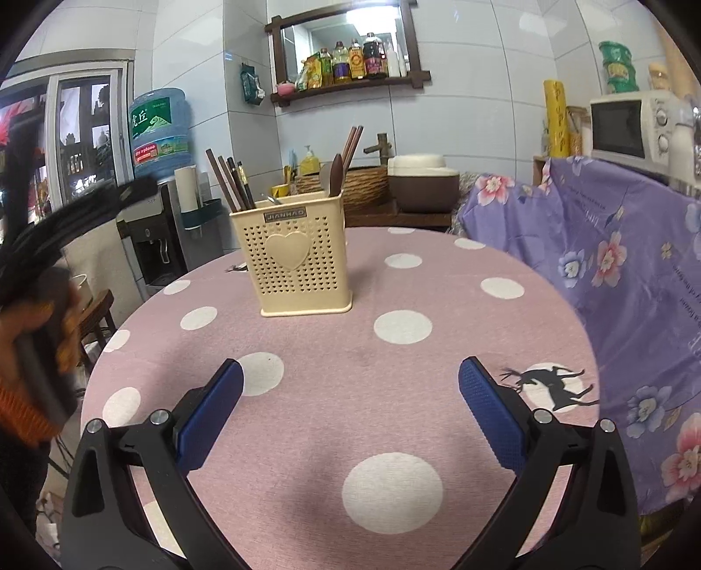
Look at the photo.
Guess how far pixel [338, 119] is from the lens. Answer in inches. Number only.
44.5
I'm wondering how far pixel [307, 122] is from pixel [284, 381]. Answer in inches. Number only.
50.5
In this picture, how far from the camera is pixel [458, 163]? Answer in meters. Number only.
1.105
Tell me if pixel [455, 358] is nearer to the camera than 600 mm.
Yes
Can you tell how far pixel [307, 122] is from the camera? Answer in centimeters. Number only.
116.2
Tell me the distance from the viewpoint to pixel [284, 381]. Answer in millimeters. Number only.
261
